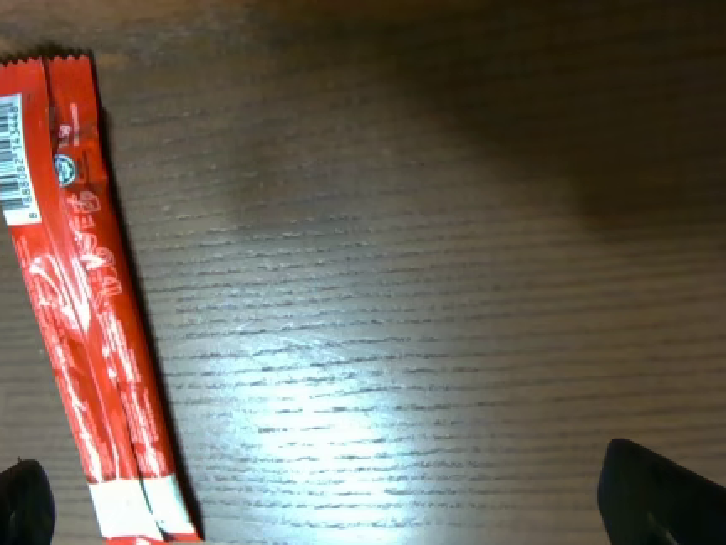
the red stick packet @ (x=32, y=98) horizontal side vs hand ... Left
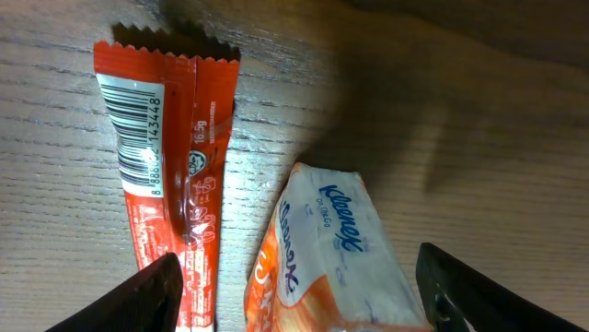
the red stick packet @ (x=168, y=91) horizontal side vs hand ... Left
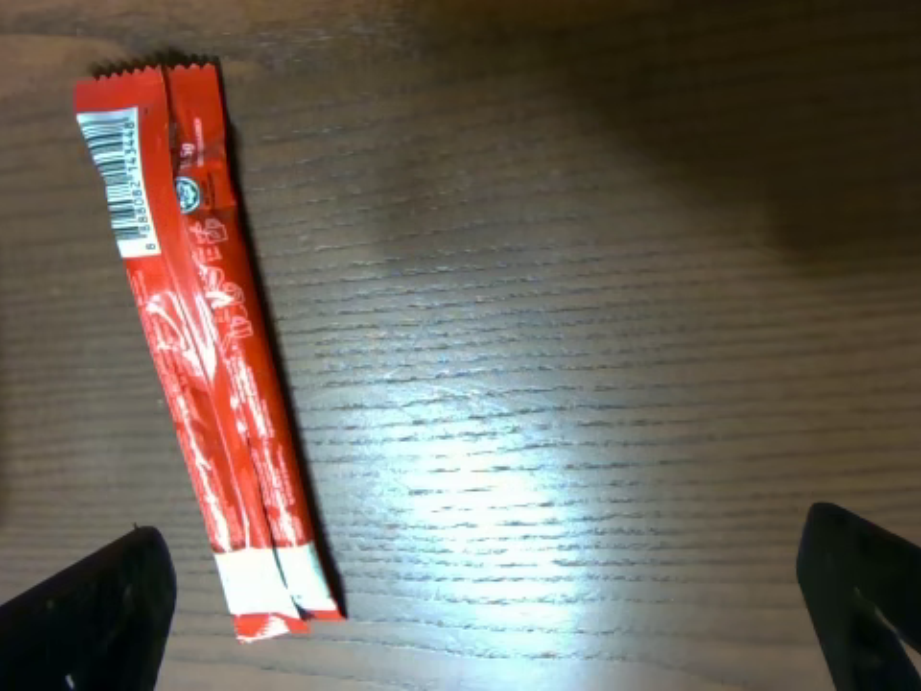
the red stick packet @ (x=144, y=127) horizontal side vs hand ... Left
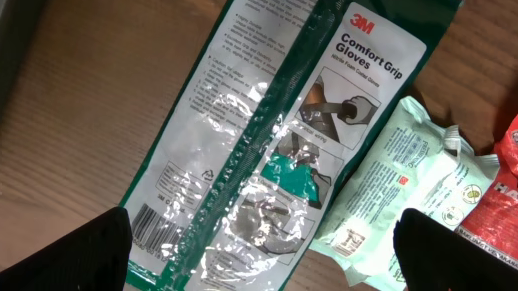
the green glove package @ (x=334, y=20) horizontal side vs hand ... Right
